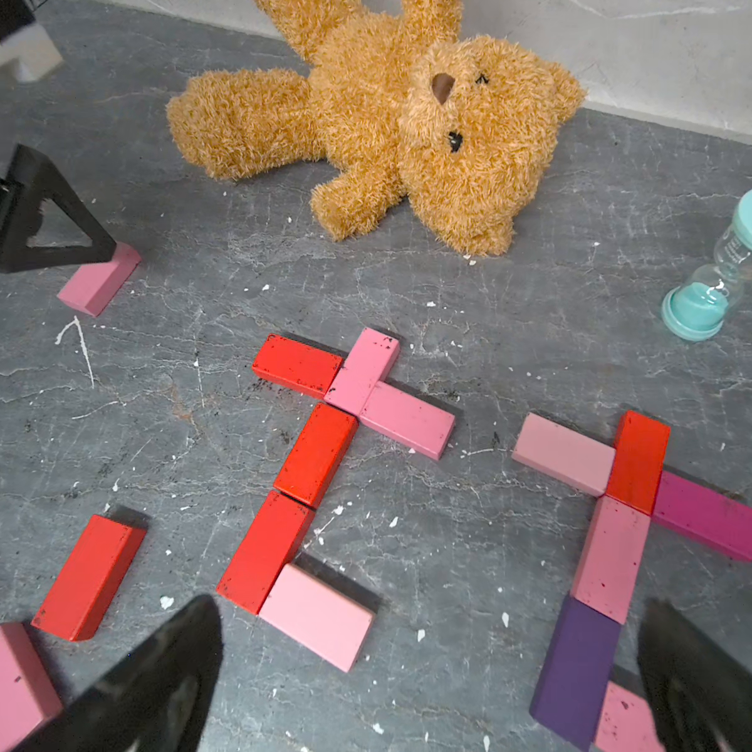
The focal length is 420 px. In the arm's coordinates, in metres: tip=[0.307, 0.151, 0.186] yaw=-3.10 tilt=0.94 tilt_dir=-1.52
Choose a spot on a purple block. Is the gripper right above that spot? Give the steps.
Purple block: pixel (572, 685)
Where the gripper would land: (441, 612)
Offset right in the picture ≈ 0.070 m
Offset up in the picture ≈ -0.032 m
Picture right, in the arm's axes = (cos(yaw), sin(yaw)) = (cos(-3.10), sin(-3.10)) = (-0.999, -0.042)
Picture up, in the arm's axes = (-sin(yaw), cos(yaw)) = (0.042, -0.999)
Move = offset right × picture right + offset up × picture up = 0.070 × (-0.999, -0.042) + (-0.032) × (0.042, -0.999) = (-0.071, 0.029) m
New position = tip + move = (0.307, 0.151) + (-0.071, 0.029) = (0.236, 0.180) m
Distance to move = √((-0.071)² + 0.029²) = 0.077 m
Lined up (within 0.02 m)? 0.077 ≥ 0.02, so no
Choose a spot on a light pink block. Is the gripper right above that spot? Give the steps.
Light pink block: pixel (317, 617)
Where the gripper would land: (441, 612)
Offset right in the picture ≈ -0.070 m
Offset up in the picture ≈ -0.003 m
Picture right, in the arm's axes = (cos(yaw), sin(yaw)) = (cos(-3.10), sin(-3.10)) = (-0.999, -0.042)
Picture up, in the arm's axes = (-sin(yaw), cos(yaw)) = (0.042, -0.999)
Move = offset right × picture right + offset up × picture up = -0.070 × (-0.999, -0.042) + (-0.003) × (0.042, -0.999) = (0.070, 0.006) m
New position = tip + move = (0.307, 0.151) + (0.070, 0.006) = (0.377, 0.157) m
Distance to move = √(0.070² + 0.006²) = 0.070 m
Lined up (within 0.02 m)? 0.070 ≥ 0.02, so no
